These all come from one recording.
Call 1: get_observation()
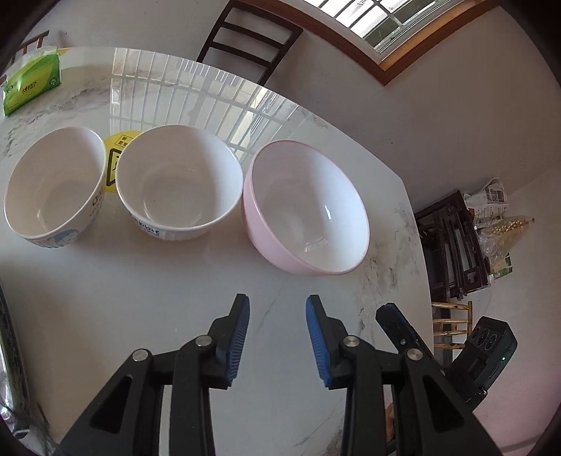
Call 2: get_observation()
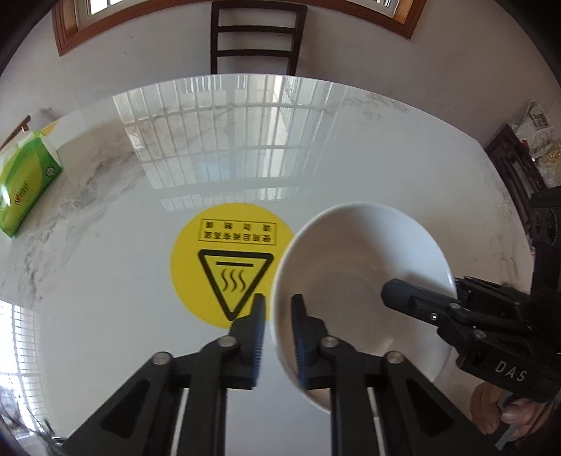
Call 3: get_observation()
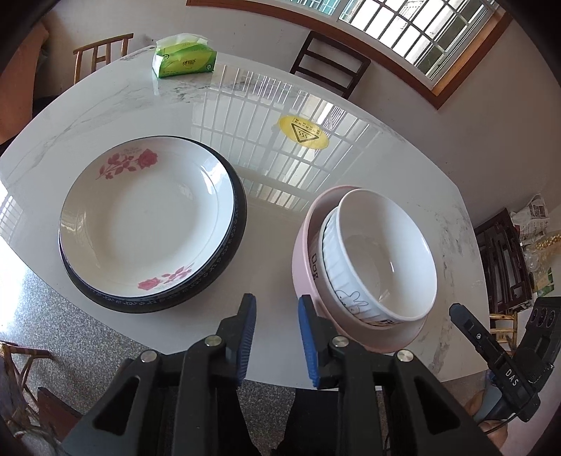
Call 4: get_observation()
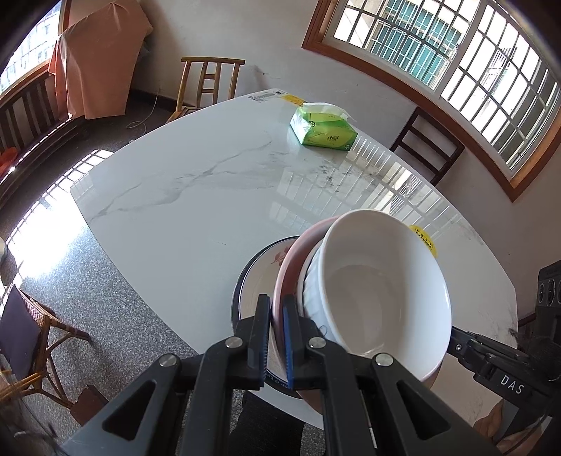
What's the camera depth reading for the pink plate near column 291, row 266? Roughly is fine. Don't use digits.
five inches
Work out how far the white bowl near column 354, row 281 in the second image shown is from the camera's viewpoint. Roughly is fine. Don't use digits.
six inches
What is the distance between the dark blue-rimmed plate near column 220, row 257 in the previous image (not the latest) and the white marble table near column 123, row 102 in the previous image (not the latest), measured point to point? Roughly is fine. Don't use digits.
fourteen inches
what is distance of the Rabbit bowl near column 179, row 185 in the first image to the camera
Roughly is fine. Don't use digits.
eight inches
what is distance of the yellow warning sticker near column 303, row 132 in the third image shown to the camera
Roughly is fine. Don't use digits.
thirteen inches
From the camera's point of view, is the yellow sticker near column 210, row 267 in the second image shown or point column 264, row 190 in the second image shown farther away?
point column 264, row 190 in the second image shown
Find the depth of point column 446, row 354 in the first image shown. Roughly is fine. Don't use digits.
forty-eight inches
